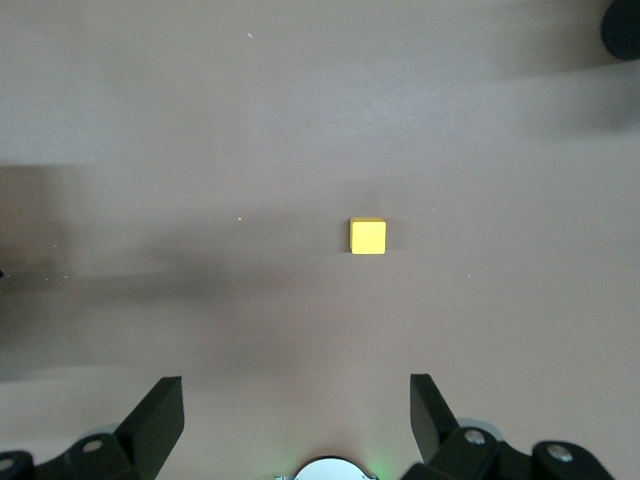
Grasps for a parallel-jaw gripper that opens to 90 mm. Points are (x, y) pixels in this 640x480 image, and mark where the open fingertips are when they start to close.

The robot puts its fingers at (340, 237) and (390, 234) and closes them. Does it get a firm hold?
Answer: Yes

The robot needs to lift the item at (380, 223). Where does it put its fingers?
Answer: [[343, 233], [388, 233]]

